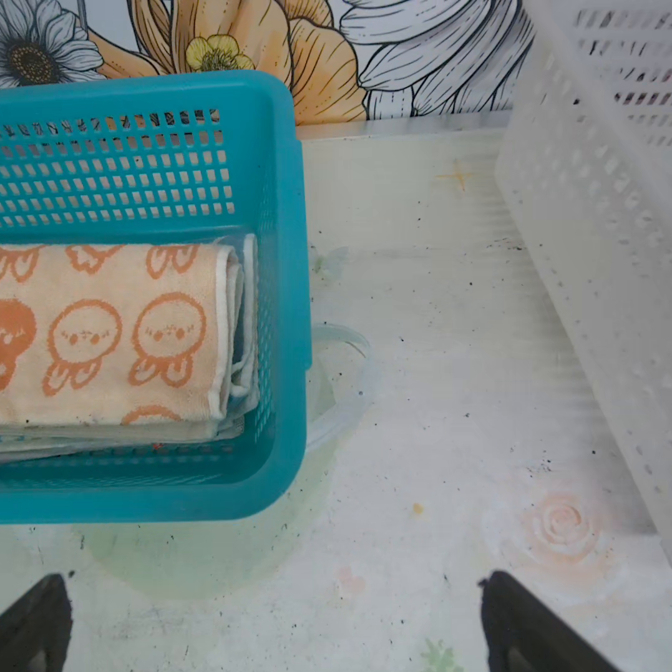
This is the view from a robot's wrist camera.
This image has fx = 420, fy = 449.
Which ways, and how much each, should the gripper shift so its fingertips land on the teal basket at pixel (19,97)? left by 172 millimeters; up by 109 millimeters; forward by 272 millimeters
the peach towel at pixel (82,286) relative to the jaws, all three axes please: left by 131 millimeters; up by 1 millimeter; forward by 220 millimeters
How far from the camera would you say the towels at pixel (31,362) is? about 273 millimeters
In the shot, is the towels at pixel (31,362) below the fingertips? no
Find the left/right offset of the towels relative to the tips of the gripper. left by 157 millimeters
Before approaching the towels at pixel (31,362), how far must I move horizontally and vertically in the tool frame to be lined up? left by 157 millimeters; down by 36 millimeters
